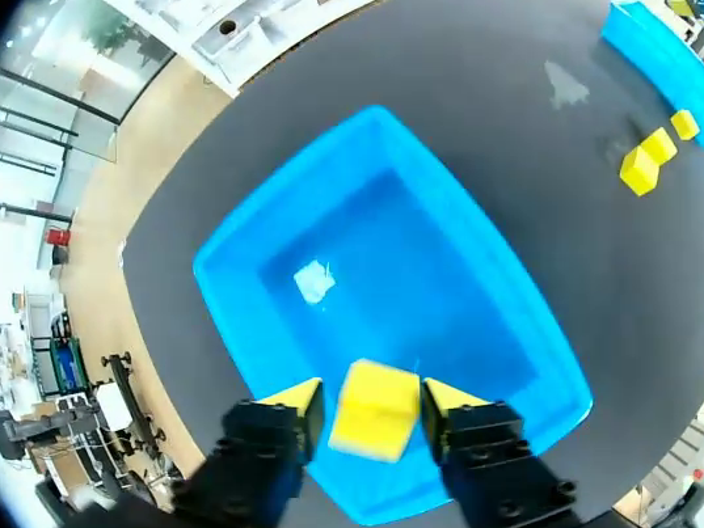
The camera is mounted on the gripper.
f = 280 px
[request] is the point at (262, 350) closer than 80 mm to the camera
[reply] no
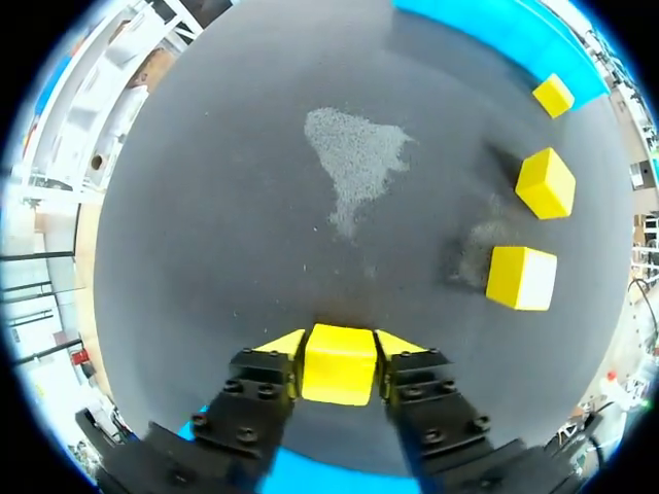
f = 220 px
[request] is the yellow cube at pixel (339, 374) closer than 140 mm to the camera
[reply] yes
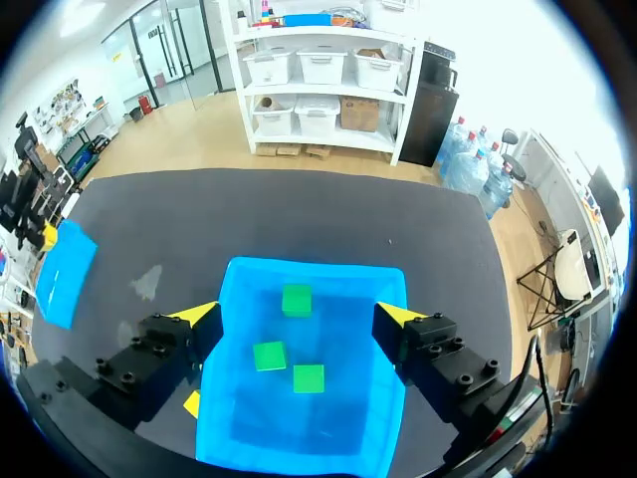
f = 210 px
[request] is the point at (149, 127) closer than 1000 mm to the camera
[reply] no
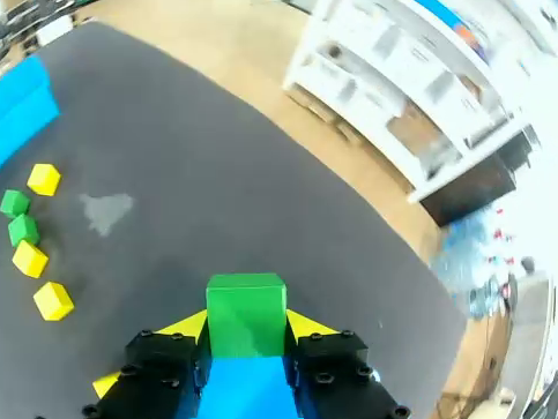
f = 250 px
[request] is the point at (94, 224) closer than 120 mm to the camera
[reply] no
